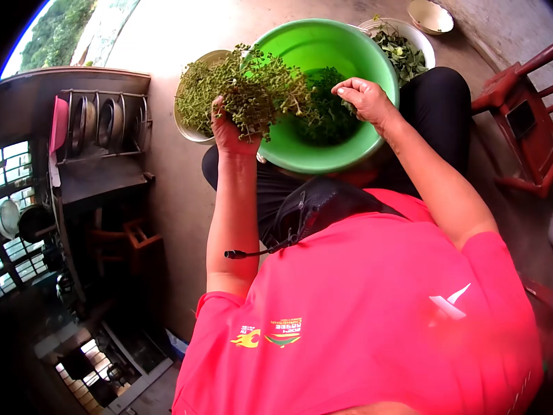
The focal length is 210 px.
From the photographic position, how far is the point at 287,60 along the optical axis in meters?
0.468

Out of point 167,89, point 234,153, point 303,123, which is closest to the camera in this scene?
point 234,153

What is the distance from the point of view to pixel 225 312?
0.241 m

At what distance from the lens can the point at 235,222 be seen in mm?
337

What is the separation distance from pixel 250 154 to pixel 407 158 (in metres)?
0.251

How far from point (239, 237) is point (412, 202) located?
0.303m

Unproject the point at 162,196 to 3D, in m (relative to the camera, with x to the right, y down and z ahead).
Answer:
(-0.703, -0.067, 1.172)

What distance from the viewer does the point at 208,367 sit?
158mm

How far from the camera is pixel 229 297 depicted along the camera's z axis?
0.887 ft

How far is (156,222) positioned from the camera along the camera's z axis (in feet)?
4.084

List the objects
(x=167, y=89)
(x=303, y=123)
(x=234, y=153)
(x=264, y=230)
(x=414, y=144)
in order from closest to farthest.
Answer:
(x=414, y=144)
(x=234, y=153)
(x=264, y=230)
(x=303, y=123)
(x=167, y=89)

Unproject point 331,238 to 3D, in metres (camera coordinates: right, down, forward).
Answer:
(0.071, 0.041, 0.266)

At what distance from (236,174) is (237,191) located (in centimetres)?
2.8

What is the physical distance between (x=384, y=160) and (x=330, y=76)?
33.4 cm

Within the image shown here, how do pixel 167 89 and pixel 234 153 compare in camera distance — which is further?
pixel 167 89

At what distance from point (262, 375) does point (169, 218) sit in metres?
1.244

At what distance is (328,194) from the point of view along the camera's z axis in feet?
0.997

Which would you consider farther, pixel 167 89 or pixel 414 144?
pixel 167 89

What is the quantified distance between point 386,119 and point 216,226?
329mm

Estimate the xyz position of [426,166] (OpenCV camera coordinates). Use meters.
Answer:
(0.217, -0.062, 0.248)

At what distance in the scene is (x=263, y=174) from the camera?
1.613 ft

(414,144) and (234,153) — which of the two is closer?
(414,144)

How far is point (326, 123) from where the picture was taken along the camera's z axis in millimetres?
554
